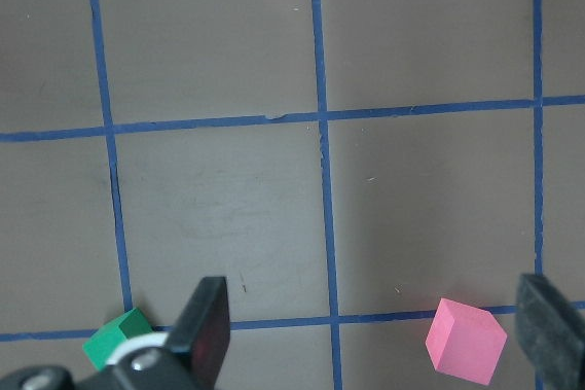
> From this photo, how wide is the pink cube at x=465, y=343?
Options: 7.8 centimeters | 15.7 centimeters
7.8 centimeters
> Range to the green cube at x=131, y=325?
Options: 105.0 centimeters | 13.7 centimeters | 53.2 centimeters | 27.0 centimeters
53.2 centimeters
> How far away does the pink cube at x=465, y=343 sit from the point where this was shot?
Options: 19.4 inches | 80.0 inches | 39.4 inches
19.4 inches
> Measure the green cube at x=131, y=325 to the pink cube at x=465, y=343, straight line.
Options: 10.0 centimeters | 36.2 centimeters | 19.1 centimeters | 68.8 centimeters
36.2 centimeters
